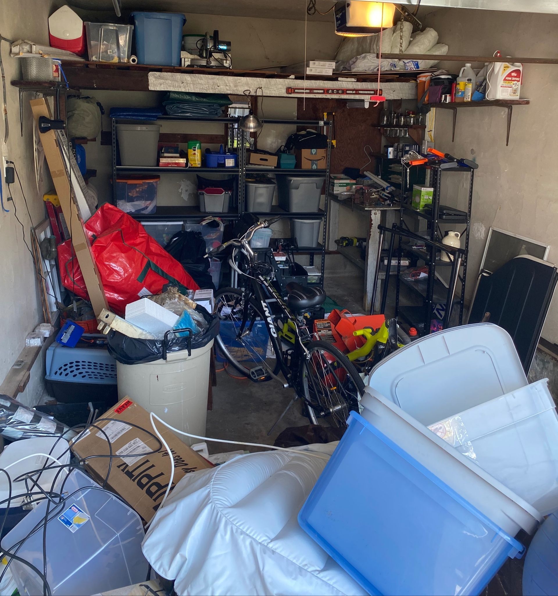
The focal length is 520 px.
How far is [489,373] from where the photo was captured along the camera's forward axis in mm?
1455

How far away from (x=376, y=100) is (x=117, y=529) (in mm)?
3427

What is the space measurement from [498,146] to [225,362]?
7.93 ft

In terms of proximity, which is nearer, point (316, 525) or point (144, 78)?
point (316, 525)

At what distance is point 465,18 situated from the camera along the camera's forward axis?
3881mm

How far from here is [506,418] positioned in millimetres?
1235

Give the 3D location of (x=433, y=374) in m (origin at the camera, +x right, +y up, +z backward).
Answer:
(0.43, -0.22, -1.45)

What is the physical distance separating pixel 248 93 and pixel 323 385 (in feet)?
8.72

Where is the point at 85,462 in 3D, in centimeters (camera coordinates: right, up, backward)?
(-72, -61, -190)

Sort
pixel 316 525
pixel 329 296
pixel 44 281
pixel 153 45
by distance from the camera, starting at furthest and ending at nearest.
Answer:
pixel 329 296 → pixel 153 45 → pixel 44 281 → pixel 316 525

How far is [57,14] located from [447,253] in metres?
3.14

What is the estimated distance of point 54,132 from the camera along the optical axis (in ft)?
9.39

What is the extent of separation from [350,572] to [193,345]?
53.8 inches

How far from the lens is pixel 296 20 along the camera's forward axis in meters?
4.91

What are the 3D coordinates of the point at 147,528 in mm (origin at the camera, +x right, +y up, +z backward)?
(-419, -735, -1643)

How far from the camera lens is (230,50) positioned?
176 inches

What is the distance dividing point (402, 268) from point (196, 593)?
11.9 feet

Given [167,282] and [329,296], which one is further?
[329,296]

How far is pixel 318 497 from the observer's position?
1178 millimetres

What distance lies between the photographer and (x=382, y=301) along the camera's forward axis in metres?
4.34

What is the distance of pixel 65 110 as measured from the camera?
3465mm

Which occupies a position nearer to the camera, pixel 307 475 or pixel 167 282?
pixel 307 475

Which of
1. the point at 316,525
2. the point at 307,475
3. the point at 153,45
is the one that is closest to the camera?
the point at 316,525
